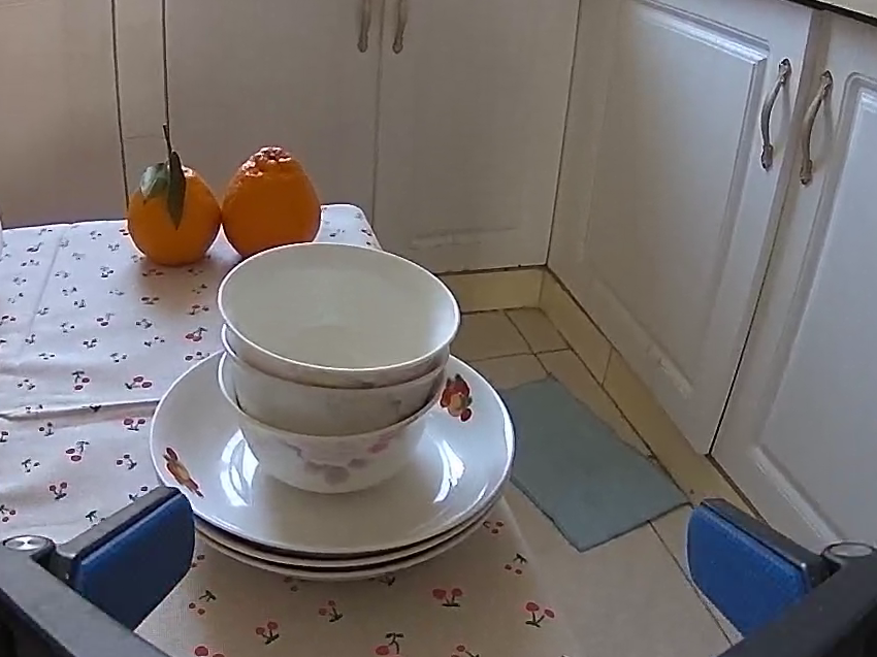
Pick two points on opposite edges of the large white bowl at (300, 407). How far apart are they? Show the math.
Actual span ≈ 8.8 cm
Edges: (230, 375), (427, 402)
Apparent span = sqrt((427 - 230)^2 + (402 - 375)^2) = 199 px
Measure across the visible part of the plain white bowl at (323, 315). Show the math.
Actual span ≈ 11.0 cm
Edges: (218, 311), (459, 319)
Apparent span = sqrt((459 - 218)^2 + (319 - 311)^2) = 241 px
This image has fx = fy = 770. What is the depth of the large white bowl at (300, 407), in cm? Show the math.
Depth = focal length * actual span / apparent span = 770 * 8.8 / 199 = 34.1 cm
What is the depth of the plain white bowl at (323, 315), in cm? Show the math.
Depth = focal length * actual span / apparent span = 770 * 11.0 / 241 = 35.1 cm
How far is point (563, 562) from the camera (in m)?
1.060
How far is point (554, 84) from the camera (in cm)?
142.1
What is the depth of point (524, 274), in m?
1.623
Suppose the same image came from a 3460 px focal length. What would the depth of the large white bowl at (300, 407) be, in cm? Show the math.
Depth = focal length * actual span / apparent span = 3460 * 8.8 / 199 = 153.0 cm
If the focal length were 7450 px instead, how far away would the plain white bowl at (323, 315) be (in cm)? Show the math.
Depth = focal length * actual span / apparent span = 7450 * 11.0 / 241 = 340.0 cm
